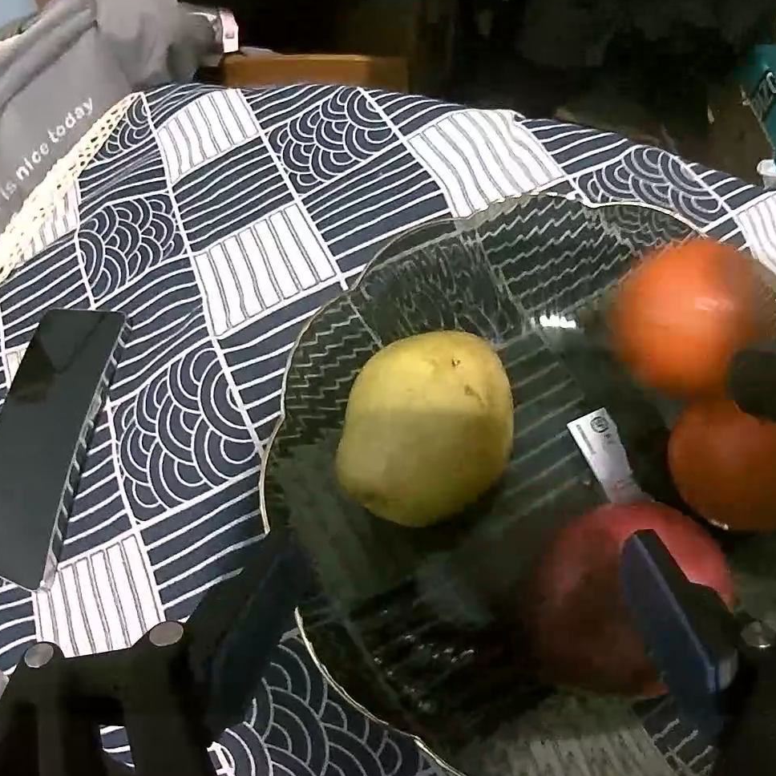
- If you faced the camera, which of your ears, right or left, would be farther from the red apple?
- Right
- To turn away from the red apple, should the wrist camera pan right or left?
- Left
